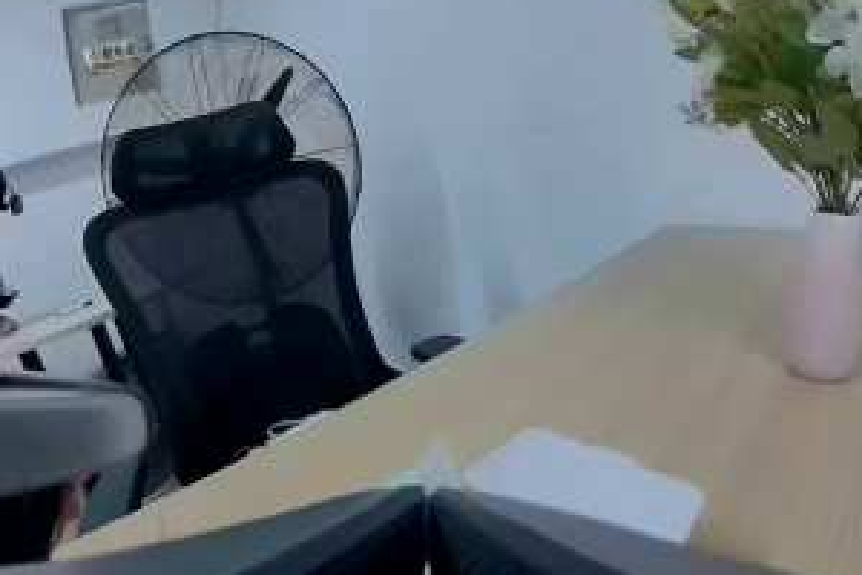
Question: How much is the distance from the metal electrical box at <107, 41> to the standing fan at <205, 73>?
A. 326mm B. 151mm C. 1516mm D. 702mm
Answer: C.

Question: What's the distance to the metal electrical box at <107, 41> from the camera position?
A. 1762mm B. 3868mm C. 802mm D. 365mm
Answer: A.

